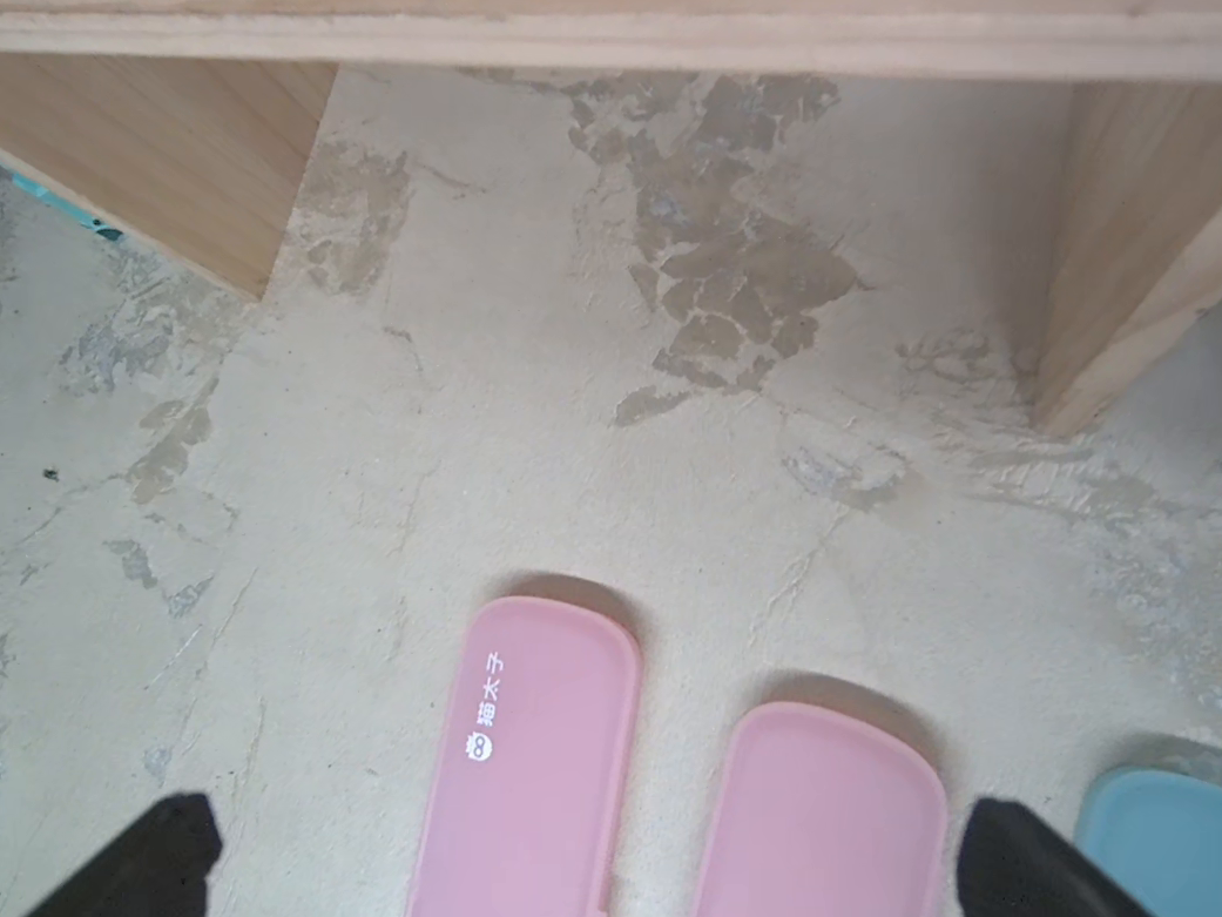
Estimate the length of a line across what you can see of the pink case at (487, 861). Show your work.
Actual size ≈ 7.4 cm
Endpoints: (422, 848), (606, 885)
Size in pixels = √((606 - 422)² + (885 - 848)²) = 188 px
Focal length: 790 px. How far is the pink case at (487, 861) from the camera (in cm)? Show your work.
Distance from the camera = focal length × actual size / size in pixels = 790 × 7.4 / 188 = 31.1 cm
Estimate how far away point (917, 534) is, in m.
0.30
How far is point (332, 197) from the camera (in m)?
0.44
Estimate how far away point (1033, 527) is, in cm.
29.3
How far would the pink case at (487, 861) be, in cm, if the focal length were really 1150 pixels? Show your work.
Distance from the camera = focal length × actual size / size in pixels = 1150 × 7.4 / 188 = 45.3 cm
